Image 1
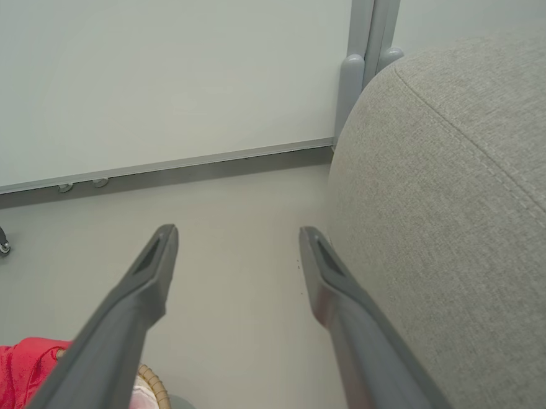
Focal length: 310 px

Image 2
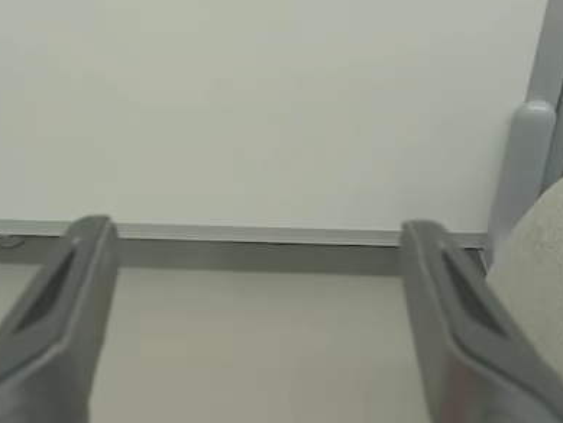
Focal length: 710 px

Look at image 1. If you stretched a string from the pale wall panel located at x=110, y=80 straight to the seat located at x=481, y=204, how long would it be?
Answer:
Approximately 57.8 centimeters
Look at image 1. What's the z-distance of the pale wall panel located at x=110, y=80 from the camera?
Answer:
Approximately 52.7 centimeters
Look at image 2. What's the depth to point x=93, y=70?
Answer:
Approximately 69.1 centimeters
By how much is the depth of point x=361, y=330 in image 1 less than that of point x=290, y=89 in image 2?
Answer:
62.7 centimeters
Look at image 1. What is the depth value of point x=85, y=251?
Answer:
Approximately 58.2 centimeters
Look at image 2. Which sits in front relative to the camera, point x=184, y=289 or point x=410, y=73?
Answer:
Point x=410, y=73
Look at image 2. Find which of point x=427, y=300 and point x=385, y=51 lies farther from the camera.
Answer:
Point x=385, y=51
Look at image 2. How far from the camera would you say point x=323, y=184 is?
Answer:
Approximately 75.7 centimeters
